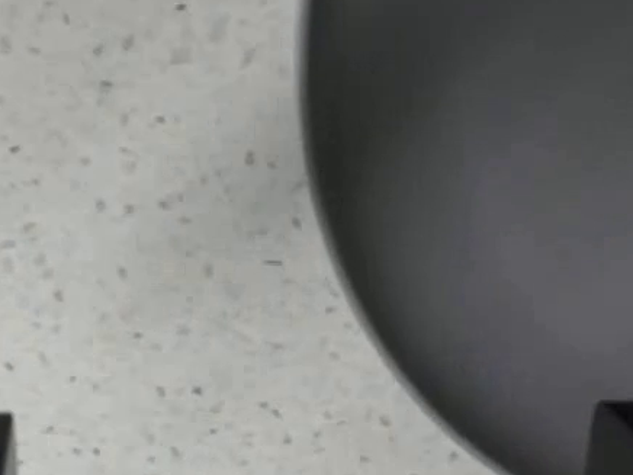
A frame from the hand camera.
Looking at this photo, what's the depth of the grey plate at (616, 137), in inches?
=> I'd estimate 9.5 in.
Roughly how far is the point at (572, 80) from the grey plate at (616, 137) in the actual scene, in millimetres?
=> Roughly 16 mm in a straight line.
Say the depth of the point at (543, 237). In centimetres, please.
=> Somewhere near 24.7 cm.
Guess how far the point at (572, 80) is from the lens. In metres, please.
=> The camera is 0.235 m from the point at (572, 80).
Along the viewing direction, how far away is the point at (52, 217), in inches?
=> It's about 9.3 in away.
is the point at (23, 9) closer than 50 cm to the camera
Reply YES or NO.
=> YES.
